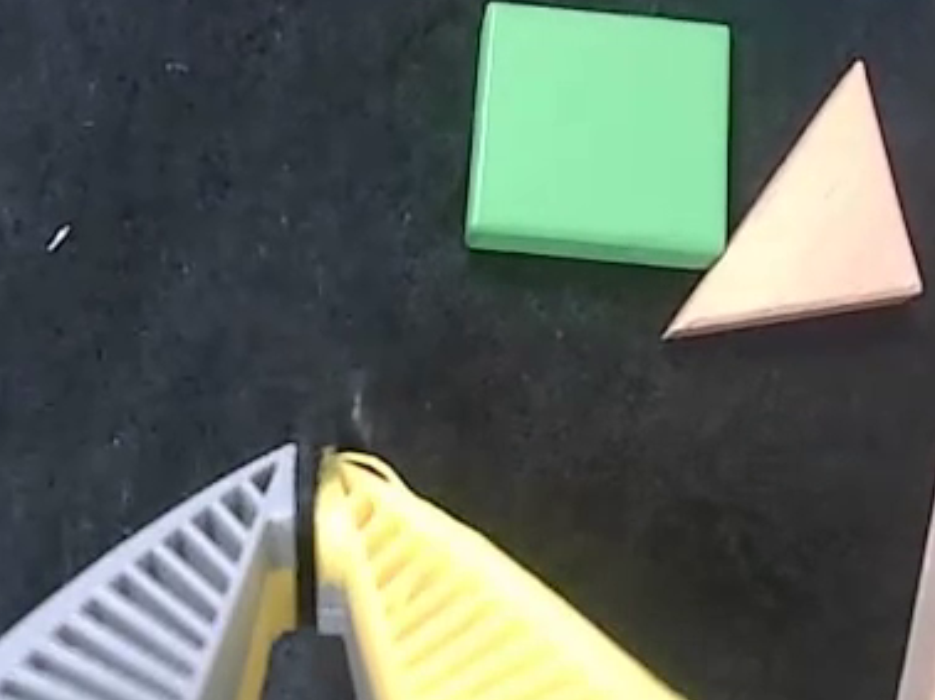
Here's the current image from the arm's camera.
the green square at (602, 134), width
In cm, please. That'd be about 3.4 cm.
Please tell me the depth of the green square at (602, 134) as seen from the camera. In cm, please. The green square at (602, 134) sits about 15.4 cm away.
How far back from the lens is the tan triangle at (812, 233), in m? That's 0.153 m.
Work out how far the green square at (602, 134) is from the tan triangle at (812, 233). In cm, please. About 3.1 cm.
